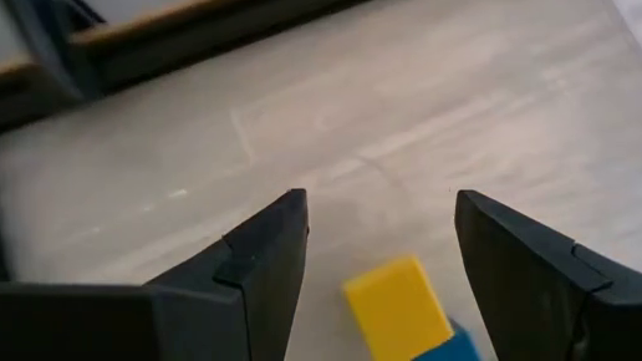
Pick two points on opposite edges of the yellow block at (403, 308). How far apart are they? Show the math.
Physical span ~ 2.9 cm
Endpoints: (362, 328), (435, 293)
Span in the image = sqrt((435 - 362)**2 + (328 - 293)**2) = 81 px
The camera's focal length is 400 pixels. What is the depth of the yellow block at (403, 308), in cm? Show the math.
Depth = focal length * physical span / span in the image = 400 * 2.9 / 81 = 14.3 cm
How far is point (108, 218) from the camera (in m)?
0.179
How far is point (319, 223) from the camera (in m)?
0.180
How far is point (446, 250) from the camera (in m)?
0.179
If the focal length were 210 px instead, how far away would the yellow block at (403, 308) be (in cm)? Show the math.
Depth = focal length * physical span / span in the image = 210 * 2.9 / 81 = 7.5 cm
